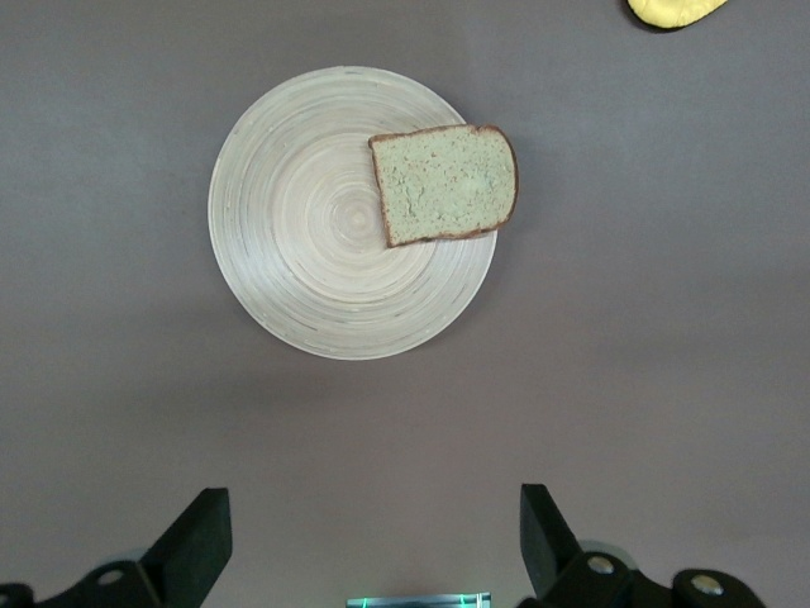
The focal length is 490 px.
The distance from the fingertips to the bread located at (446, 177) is 37.9 centimetres.
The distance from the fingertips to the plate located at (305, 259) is 41.0 centimetres.
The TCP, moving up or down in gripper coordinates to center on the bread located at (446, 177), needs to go 16.4 centimetres up.
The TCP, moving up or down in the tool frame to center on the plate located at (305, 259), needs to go 8.4 centimetres up.
